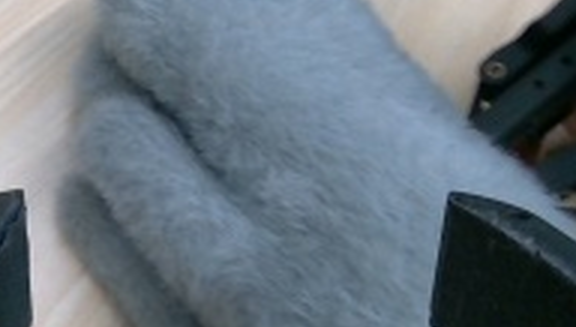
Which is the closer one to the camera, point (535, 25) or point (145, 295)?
point (145, 295)

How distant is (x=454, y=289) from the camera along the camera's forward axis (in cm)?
10.1

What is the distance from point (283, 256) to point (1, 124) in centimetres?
11.2

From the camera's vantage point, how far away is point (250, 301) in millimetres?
164

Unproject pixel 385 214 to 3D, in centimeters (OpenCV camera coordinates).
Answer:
(2.4, 1.3, 17.0)

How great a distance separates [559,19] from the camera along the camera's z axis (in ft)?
0.793

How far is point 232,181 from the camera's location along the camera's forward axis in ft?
0.588

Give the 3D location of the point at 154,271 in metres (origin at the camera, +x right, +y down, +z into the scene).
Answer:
(-0.039, 0.031, 0.185)

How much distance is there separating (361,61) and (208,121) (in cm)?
4.8

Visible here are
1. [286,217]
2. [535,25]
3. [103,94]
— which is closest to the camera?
[286,217]

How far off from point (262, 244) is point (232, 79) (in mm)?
48

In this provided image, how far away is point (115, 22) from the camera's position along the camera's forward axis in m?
0.194

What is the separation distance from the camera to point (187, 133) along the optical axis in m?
0.189

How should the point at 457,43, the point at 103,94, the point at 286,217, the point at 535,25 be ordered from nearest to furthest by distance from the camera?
the point at 286,217
the point at 103,94
the point at 535,25
the point at 457,43

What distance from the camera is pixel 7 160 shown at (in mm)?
205

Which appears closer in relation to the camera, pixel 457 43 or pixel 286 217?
pixel 286 217

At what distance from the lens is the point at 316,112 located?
0.181 m

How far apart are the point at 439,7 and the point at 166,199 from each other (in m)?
0.208

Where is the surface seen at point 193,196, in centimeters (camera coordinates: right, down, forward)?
(-2.6, 0.9, 17.7)

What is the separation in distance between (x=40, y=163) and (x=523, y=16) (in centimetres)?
25.4

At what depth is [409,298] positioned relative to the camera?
0.535ft

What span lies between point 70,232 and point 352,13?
11.1 centimetres

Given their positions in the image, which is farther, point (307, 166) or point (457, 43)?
point (457, 43)
